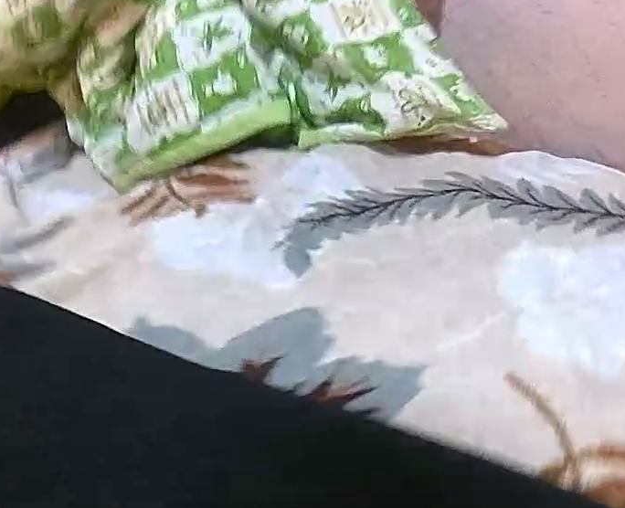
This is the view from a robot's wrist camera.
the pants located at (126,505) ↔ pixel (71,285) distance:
173 millimeters
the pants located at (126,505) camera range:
166 millimeters
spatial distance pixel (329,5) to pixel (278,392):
266 millimeters
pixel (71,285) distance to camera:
306 millimeters
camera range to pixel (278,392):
200 millimeters
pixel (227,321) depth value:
261 millimeters
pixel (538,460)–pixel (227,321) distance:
152 millimeters
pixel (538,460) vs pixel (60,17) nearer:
pixel (538,460)
